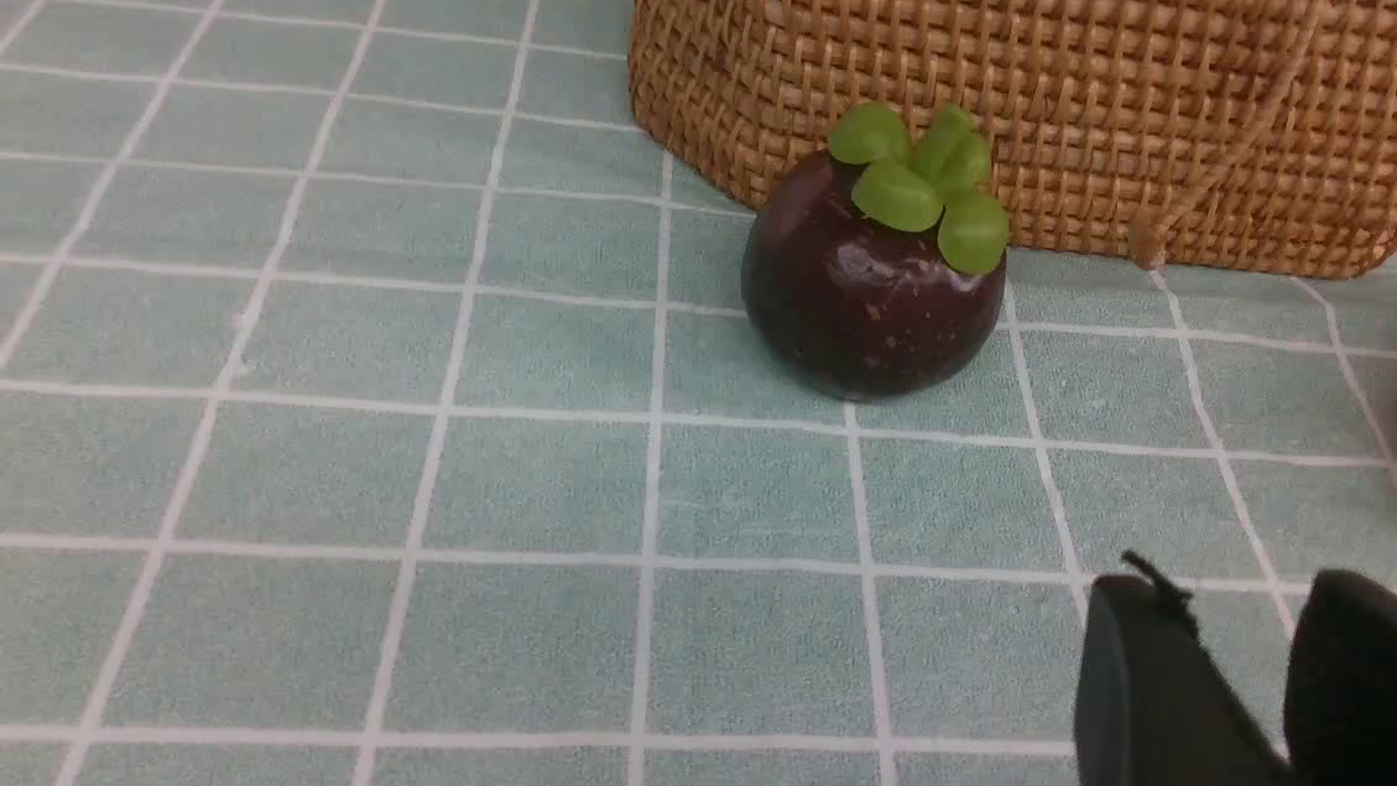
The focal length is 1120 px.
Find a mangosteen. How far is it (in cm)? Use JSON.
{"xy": [882, 233], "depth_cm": 25.3}
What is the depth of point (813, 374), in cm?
27.3
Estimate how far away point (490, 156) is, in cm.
33.1
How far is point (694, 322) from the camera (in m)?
0.29
